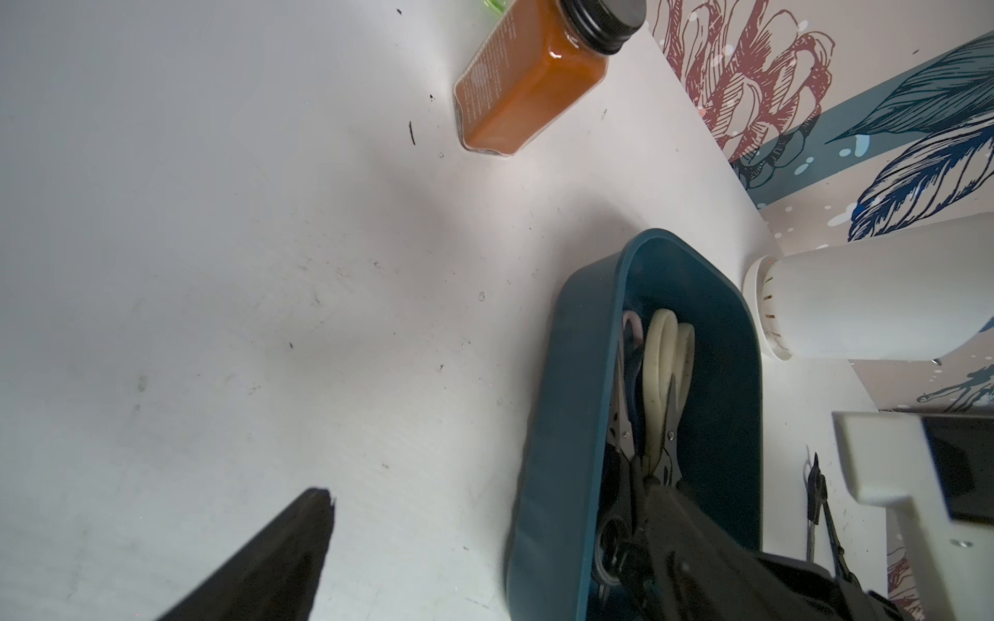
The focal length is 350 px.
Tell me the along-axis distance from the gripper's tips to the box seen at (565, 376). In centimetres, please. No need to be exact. 10 centimetres
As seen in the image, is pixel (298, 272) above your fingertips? yes
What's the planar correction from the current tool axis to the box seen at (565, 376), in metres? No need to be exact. right: 0.04 metres, then down: 0.04 metres
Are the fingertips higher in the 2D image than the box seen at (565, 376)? no
